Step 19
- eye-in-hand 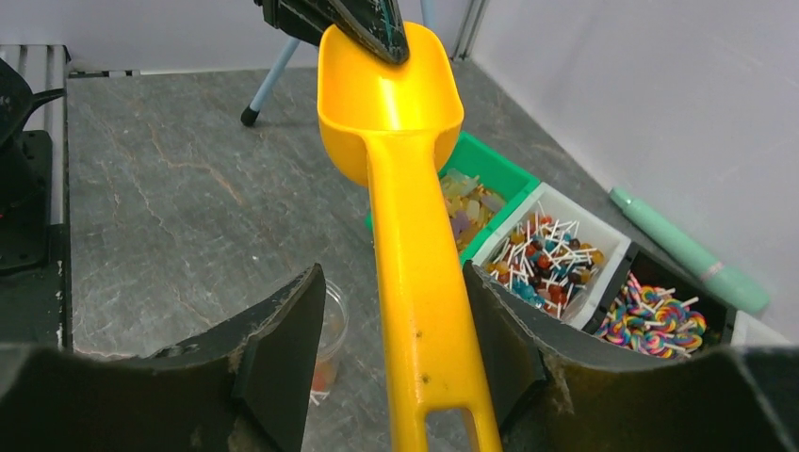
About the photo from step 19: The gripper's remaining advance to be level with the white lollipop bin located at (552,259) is 184 millimeters.
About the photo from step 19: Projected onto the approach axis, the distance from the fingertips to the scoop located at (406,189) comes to 13 millimeters.
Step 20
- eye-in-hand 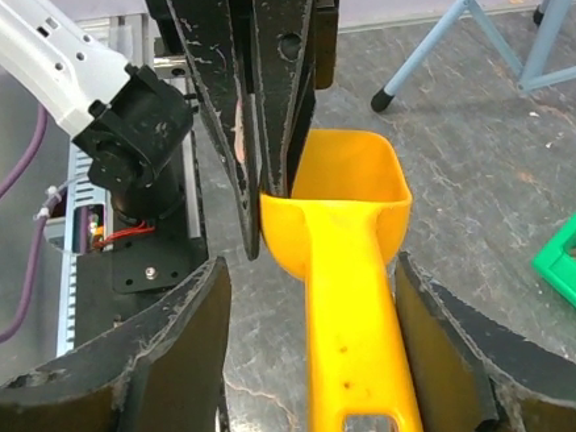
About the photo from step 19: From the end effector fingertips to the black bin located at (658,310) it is 408 millimeters.
